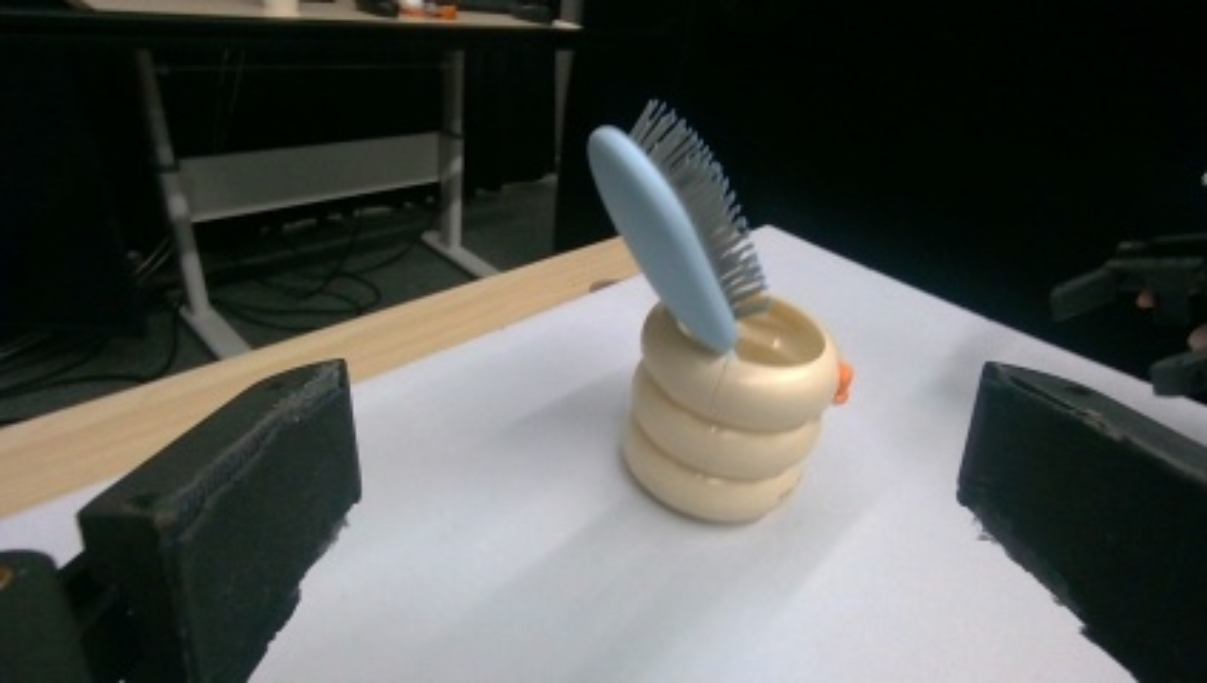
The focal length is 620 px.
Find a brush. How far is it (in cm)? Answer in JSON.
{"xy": [667, 197], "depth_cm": 22.1}
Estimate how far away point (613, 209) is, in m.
0.242
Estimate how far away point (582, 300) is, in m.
0.519
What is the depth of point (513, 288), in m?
0.553
